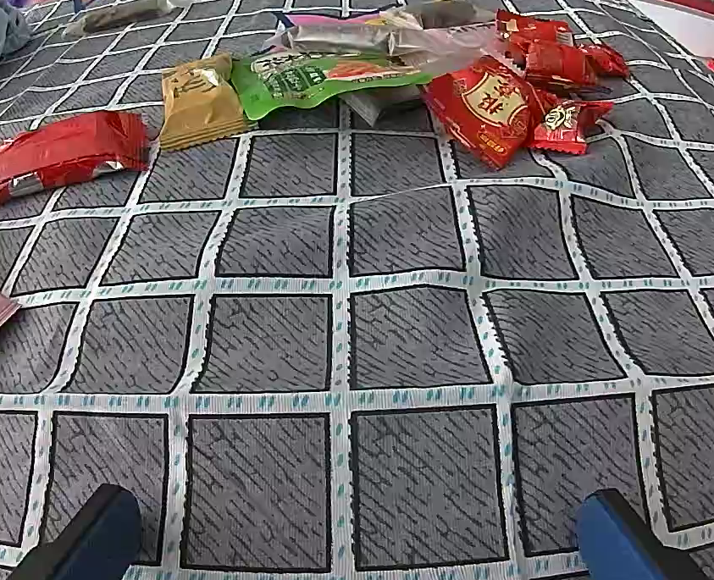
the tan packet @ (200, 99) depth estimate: 194 mm
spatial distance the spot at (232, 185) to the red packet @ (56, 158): 74 mm
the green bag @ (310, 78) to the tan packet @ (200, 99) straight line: 45 mm
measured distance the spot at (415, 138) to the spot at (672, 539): 163 mm
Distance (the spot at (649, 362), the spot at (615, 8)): 340 mm
